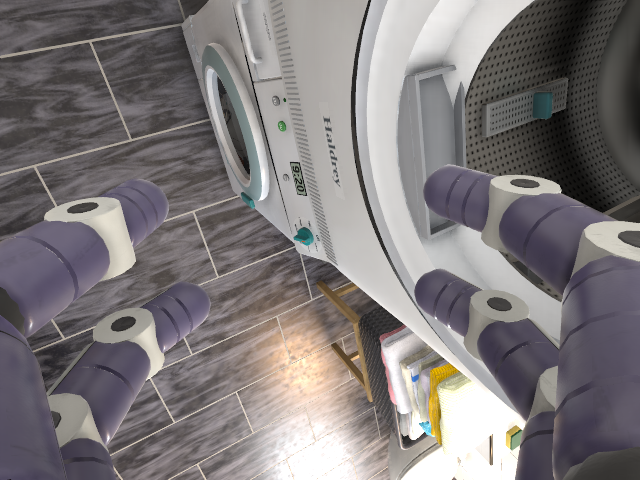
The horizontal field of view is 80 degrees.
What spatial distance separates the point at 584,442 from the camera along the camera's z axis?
0.061 m

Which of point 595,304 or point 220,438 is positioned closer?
point 595,304

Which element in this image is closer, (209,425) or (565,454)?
(565,454)

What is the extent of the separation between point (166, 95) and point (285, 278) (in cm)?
89.7

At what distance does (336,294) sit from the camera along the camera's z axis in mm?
1753

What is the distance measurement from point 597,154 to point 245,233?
1.243 meters

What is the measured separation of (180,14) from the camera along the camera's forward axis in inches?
49.75

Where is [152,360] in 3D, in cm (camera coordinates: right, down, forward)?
(-7.8, 5.6, 17.9)

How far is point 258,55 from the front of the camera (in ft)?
2.422

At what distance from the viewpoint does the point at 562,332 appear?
0.302 ft

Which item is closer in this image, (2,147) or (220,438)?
(2,147)

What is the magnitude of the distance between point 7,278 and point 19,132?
1.407m

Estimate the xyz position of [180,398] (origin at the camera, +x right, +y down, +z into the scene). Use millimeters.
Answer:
(-636, 722, 1748)

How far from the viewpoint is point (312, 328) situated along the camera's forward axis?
1.950 meters

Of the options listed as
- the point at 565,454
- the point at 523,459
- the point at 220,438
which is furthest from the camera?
the point at 220,438

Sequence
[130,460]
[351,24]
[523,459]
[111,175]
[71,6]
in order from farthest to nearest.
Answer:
[130,460] → [111,175] → [71,6] → [351,24] → [523,459]

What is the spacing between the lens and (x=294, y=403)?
206.8cm

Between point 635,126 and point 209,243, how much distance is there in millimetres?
1361

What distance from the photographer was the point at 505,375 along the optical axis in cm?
15.4

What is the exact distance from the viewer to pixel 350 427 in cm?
233.8

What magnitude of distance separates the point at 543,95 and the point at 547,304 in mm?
331

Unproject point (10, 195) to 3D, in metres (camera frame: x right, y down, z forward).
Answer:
(-0.989, -0.142, 1.226)

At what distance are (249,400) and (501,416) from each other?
1.226 meters
